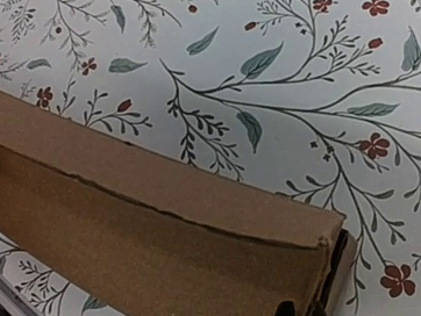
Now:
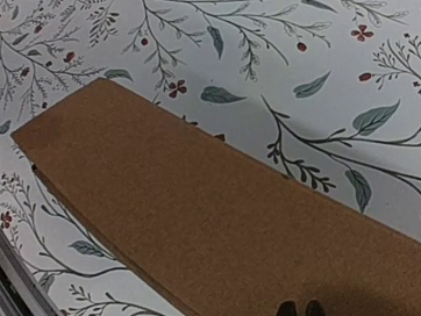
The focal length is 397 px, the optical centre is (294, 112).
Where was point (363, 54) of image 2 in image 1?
[248, 5]
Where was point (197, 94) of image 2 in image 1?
[105, 68]
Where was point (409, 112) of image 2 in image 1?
[293, 51]
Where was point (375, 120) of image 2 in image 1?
[261, 63]
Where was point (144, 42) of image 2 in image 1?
[58, 30]
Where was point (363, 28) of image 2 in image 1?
out of view
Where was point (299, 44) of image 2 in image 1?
[190, 7]
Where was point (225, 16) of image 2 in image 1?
out of view
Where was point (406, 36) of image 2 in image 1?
out of view
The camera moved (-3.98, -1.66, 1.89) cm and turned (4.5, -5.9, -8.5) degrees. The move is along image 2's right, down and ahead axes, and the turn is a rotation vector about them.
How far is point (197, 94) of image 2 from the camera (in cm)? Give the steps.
Same point in image 1: (105, 68)
Lens distortion: too large to triangulate
Estimated depth ≈ 26.2 cm
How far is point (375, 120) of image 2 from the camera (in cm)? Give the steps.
Same point in image 1: (261, 63)
Lens distortion: small
Without the rotation = (261, 63) rotated by (-4.5, 5.9, 8.5) degrees = (307, 93)
Parallax in x = 307 - 375 = -68 px
Pixels from centre = 307 - 294 = 13 px
Depth = (focal length × move right - pixels from centre × move ahead) / parallax = (397 × (-3.98) - 13 × 1.89) / (-68) = (-1580.06 - 24.57) / (-68) = -1604.63 / (-68) = 23.6 cm
